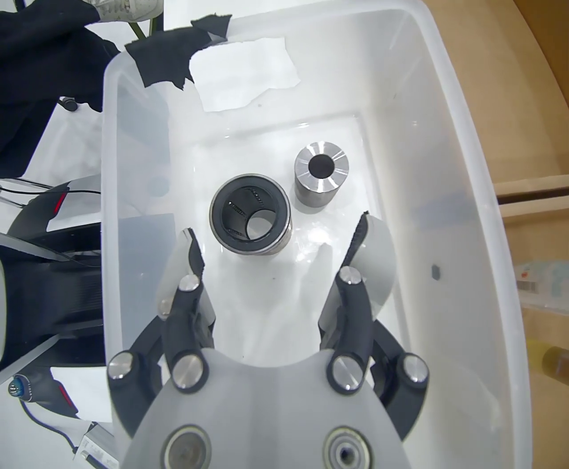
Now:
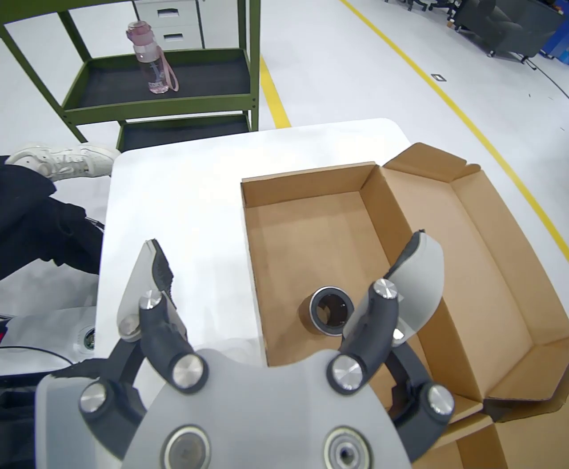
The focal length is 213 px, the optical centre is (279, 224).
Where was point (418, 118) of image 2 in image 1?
out of view
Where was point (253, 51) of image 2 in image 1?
out of view
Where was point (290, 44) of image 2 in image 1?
out of view
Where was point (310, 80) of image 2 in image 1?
out of view
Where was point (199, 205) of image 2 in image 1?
out of view
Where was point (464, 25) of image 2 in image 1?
out of view
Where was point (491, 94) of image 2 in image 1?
out of view
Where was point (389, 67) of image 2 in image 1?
out of view
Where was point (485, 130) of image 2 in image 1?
out of view
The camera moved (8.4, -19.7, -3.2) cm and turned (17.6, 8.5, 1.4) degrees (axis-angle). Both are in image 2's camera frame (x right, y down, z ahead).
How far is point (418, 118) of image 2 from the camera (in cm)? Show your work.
In image 1: out of view, so can't triangulate
Depth ≈ 140.3 cm
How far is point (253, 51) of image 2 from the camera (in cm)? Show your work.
In image 1: out of view, so can't triangulate
Depth ≈ 58.8 cm
